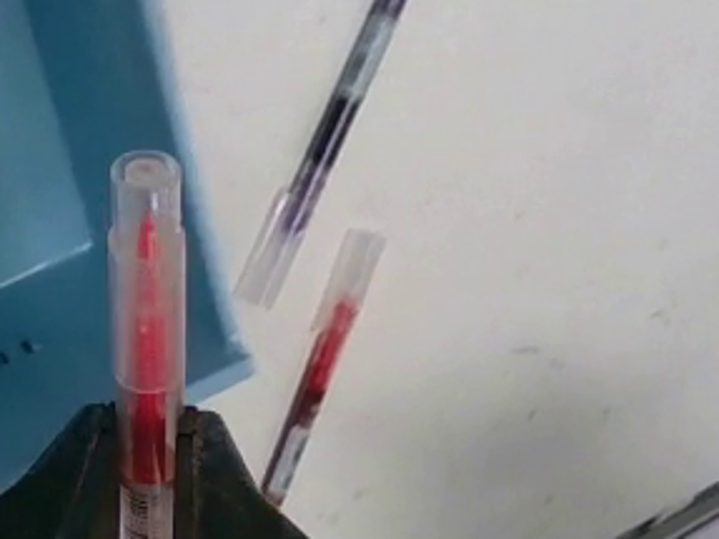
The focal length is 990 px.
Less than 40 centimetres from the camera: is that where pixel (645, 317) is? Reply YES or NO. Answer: NO
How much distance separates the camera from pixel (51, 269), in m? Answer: 0.234 metres from the camera.
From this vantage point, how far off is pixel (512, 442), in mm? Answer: The depth is 487 millimetres.
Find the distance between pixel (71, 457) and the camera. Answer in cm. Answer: 11.4 centimetres.
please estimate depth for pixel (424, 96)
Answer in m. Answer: Pixel (424, 96) sits about 0.393 metres away.
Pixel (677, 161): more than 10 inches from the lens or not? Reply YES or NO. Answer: YES
